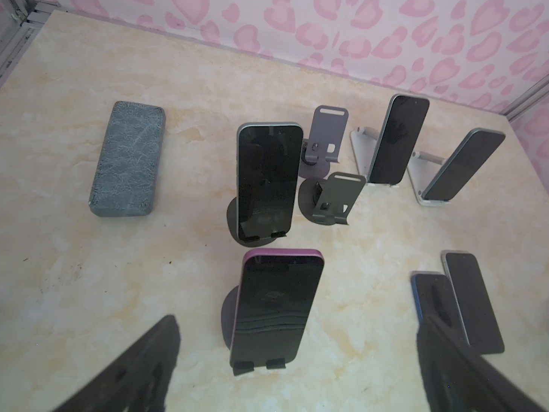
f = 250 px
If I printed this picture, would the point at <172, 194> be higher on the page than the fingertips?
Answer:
yes
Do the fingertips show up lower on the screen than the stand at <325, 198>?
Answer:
yes
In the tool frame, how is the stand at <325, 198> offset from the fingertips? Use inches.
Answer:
1.5 right / 3.6 down / 10.1 forward
